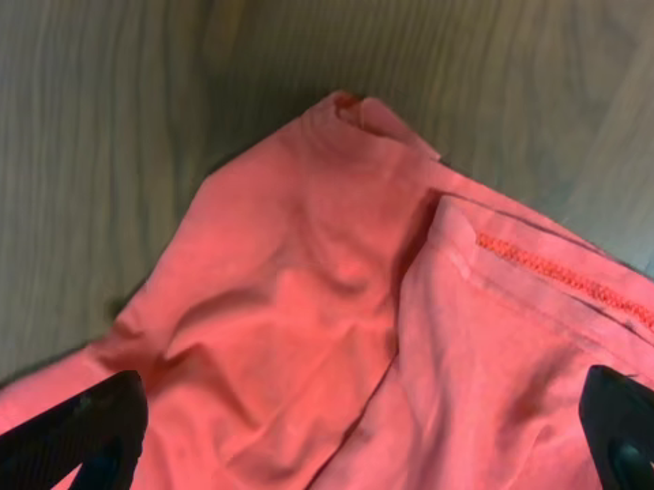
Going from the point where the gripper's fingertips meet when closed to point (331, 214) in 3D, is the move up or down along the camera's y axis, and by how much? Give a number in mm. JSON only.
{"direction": "up", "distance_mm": 49}

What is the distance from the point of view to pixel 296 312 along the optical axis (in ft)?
0.754

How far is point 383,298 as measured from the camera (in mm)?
214

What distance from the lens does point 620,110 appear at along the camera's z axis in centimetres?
17.6

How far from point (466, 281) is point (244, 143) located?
13.1 cm

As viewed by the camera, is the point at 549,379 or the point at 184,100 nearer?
the point at 549,379

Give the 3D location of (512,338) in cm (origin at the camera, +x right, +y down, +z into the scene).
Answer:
(8.7, 4.4, 20.1)

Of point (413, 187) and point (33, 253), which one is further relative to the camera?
point (33, 253)

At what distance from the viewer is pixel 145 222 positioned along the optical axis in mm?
257

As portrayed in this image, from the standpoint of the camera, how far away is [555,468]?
20.0cm

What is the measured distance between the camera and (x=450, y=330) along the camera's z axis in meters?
0.191

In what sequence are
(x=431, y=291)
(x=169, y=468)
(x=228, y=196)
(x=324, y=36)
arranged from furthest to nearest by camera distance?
1. (x=169, y=468)
2. (x=228, y=196)
3. (x=324, y=36)
4. (x=431, y=291)

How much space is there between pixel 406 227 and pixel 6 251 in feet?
0.837

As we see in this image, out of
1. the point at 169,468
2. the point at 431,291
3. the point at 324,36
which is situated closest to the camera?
the point at 431,291

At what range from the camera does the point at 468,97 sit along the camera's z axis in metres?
0.195

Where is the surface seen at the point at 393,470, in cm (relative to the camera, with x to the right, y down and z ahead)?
(3.4, 11.6, 22.5)

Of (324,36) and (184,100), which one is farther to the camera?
(184,100)

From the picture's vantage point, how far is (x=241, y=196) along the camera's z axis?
0.231m

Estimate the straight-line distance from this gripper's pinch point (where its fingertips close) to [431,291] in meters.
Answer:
0.105

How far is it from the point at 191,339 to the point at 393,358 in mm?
112

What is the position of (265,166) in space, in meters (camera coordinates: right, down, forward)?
(-0.030, -0.039, 0.224)

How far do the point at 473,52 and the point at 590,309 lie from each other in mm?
127

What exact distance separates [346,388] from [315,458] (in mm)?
45

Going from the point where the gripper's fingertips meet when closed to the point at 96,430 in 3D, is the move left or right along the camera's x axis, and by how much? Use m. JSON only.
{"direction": "left", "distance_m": 0.048}

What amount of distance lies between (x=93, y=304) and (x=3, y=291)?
0.232 feet

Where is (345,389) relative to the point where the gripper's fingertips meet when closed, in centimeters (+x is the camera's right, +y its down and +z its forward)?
(0.3, 4.1, 13.4)

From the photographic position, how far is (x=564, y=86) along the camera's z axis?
18.2 centimetres
